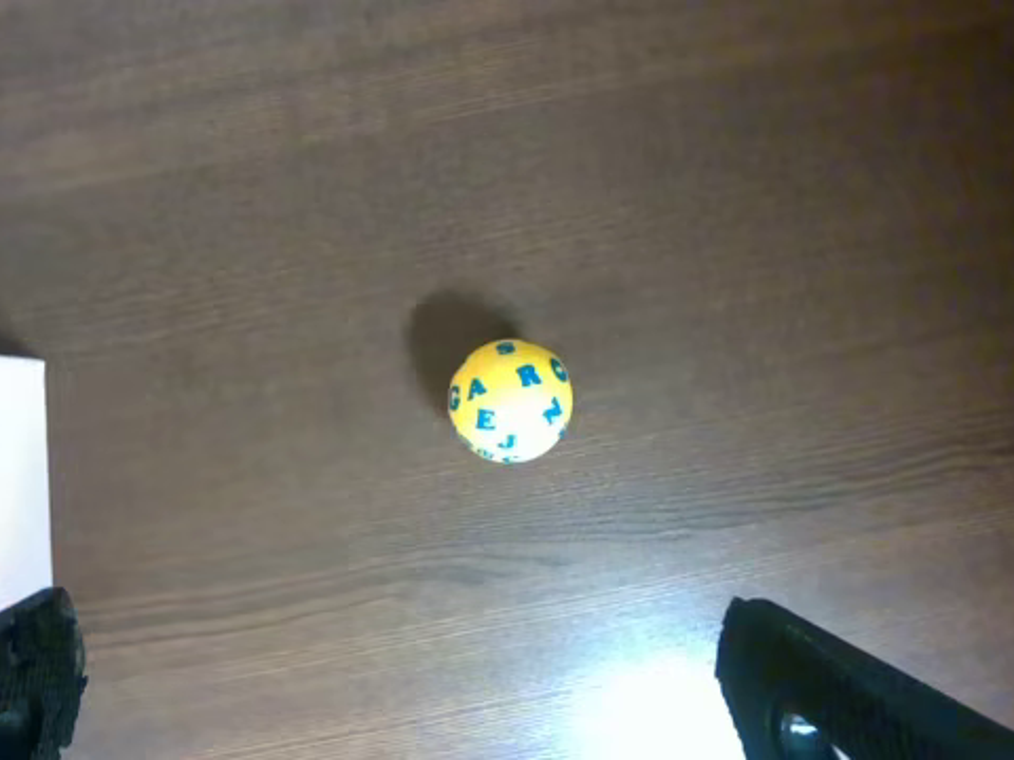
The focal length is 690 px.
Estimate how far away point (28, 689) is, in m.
0.081
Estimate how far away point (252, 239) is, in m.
0.405
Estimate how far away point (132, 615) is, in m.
0.394
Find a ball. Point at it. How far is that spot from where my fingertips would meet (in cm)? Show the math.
Where the fingertips would meet: at (408, 629), depth ≈ 9.5 cm
Ball: at (512, 400), depth ≈ 34.2 cm
Ahead = object depth − fingertip depth = 34.2 − 9.5 = 24.7 cm
Right of the fingertips ≈ 5.1 cm
Down from the fingertips ≈ -2.4 cm
Total distance = √(ahead² + right² + down²) = √(24.7² + 5.1² + (-2.4)²) = 25.3 cm
